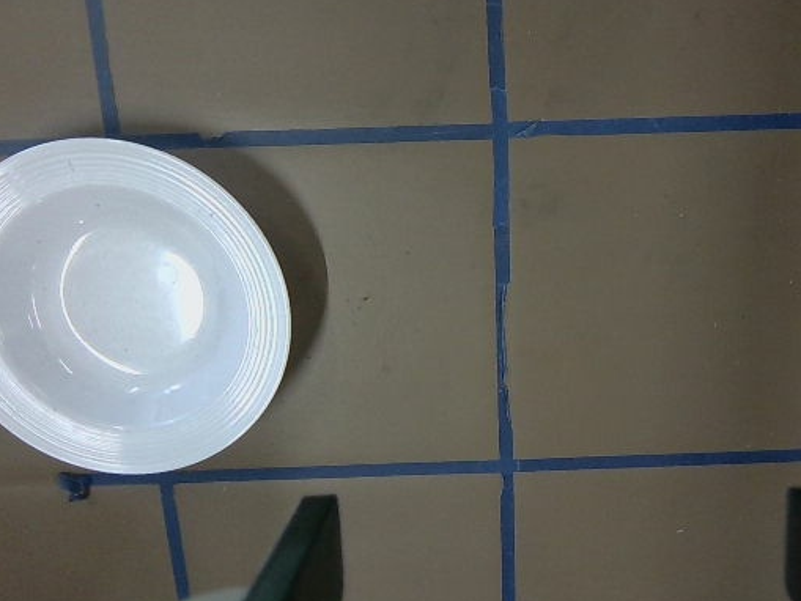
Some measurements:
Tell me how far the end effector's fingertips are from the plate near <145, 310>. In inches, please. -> 16.1
